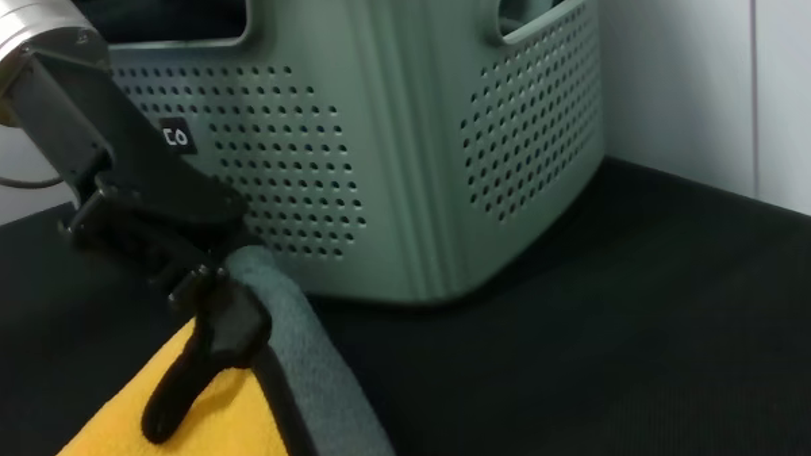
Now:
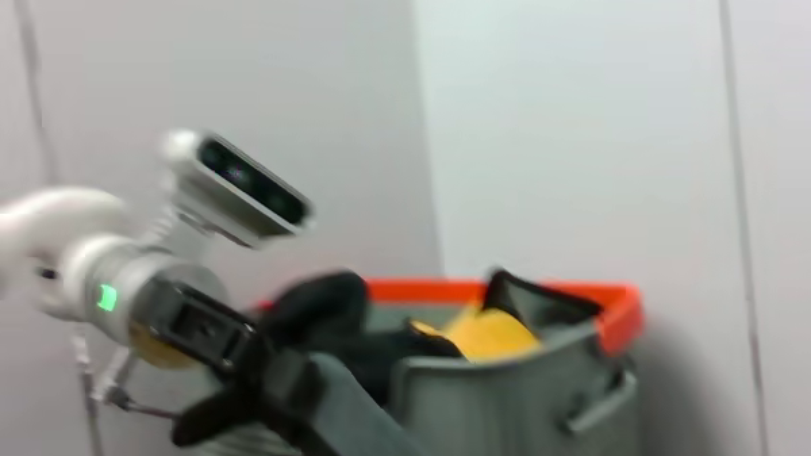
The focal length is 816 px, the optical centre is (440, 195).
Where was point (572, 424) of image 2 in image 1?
[504, 35]
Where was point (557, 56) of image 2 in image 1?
out of view
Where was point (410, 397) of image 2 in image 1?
[266, 7]
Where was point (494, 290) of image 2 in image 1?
out of view
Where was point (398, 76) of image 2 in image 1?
out of view
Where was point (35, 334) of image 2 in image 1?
out of view
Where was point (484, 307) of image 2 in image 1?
out of view
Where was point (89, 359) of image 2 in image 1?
out of view
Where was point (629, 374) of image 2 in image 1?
out of view
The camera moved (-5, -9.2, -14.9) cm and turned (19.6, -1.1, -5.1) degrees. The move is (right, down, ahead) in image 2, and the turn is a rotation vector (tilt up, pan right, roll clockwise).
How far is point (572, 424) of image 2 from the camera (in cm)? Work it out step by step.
Match in image 1: (504, 35)
Lens distortion: small
Without the rotation = (504, 35) rotated by (-19.6, 1.1, 5.1) degrees = (521, 324)
Shift in y = 324 - 424 = -100 px
Pixels from centre = 324 - 195 = 129 px
Depth = (focal length × move down - pixels from centre × move ahead) / shift = (816 × (-9.2) - 129 × (-14.9)) / (-100) = (-7507.2 - (-1922.1)) / (-100) = -5585.1 / (-100) = 55.9 cm
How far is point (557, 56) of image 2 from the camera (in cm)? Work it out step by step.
Match in image 1: out of view, so can't triangulate
Estimated depth ≈ 77.5 cm
